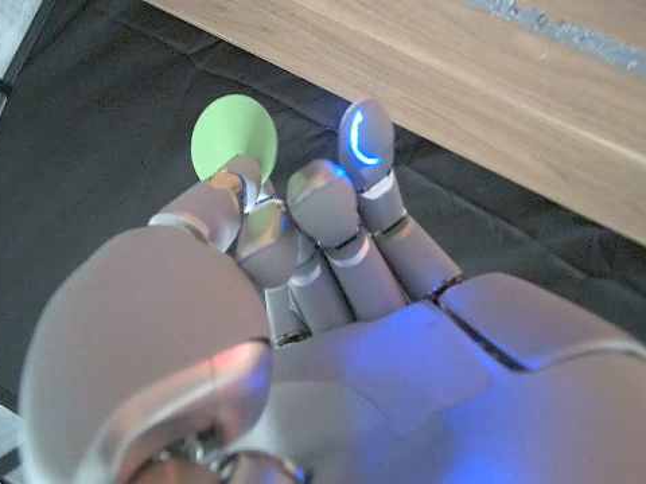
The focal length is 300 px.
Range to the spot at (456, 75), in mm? 374 mm
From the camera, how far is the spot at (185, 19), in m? 0.527 m
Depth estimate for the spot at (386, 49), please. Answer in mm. 381 mm
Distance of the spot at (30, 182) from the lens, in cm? 56.9 cm
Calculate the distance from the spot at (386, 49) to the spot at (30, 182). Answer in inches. 28.2 in
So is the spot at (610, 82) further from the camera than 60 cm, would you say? no
